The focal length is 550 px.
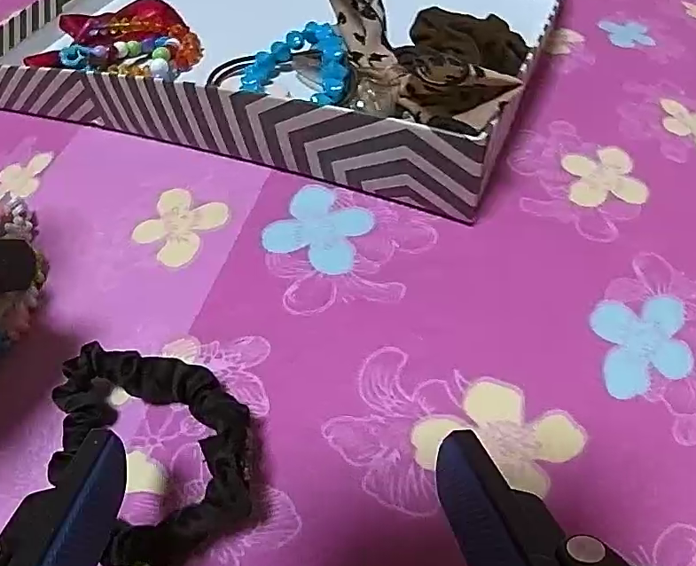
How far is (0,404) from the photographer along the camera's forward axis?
154mm

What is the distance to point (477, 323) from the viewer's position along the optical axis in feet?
0.532

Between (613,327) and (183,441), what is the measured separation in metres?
0.133

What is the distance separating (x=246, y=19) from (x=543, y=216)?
22.1 cm

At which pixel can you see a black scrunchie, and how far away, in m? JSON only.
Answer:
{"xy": [180, 433], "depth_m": 0.146}

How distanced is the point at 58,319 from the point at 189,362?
57mm

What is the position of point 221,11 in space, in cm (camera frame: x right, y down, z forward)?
(-7.7, -17.7, 31.6)

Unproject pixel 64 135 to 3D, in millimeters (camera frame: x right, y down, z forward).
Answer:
(-145, -79, 250)

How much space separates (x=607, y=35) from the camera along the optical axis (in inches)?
10.81

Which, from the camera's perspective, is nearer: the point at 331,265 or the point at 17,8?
the point at 331,265

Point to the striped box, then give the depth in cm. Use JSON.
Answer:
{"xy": [313, 140], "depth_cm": 18.7}

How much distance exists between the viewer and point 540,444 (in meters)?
0.137

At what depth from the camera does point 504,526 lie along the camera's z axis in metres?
0.081

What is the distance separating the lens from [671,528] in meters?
0.117

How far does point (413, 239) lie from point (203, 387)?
0.085 m

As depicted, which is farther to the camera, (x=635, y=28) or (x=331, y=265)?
(x=635, y=28)

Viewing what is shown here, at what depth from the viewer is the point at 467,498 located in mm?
97

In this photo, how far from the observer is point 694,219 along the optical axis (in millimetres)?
182

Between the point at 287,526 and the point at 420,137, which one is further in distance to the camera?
the point at 420,137
